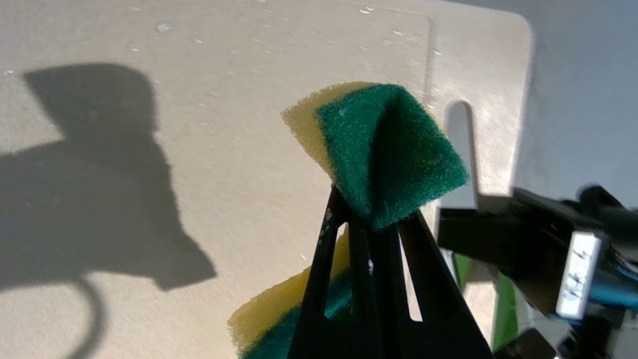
[request] From this vantage point, how far off is the spot at (x=427, y=136)?
[reply] 9.7 centimetres
[request] Find out if the spot at (x=418, y=121) is farther than 20 centimetres from the camera
[reply] no
[request] what is distance between the spot at (x=400, y=102) and the spot at (x=351, y=184)
[reply] 2.3 centimetres
[request] If I'm looking through this camera, how far away is the spot at (x=351, y=184)?
[reply] 9.8 centimetres
[request] Where along the depth axis is the spot at (x=400, y=102), counting from the camera?
[reply] 10.2 centimetres
[request] Where along the depth axis is the spot at (x=428, y=133), counting from the camera?
[reply] 9.8 centimetres
